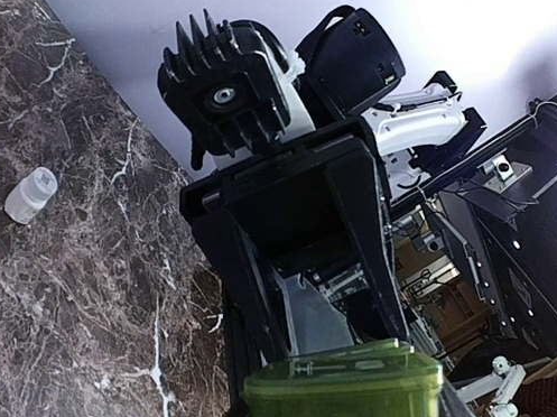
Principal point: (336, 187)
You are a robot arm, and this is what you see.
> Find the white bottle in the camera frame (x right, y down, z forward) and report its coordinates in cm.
(-23.5, 0.1, 23.8)
